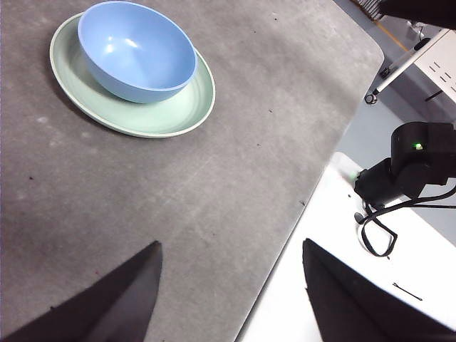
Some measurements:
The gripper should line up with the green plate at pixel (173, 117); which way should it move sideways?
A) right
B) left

B

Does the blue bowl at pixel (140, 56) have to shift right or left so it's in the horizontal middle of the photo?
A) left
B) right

B

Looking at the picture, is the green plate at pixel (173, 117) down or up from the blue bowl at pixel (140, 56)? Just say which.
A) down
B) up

A

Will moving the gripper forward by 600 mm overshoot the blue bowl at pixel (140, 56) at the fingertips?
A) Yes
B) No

A

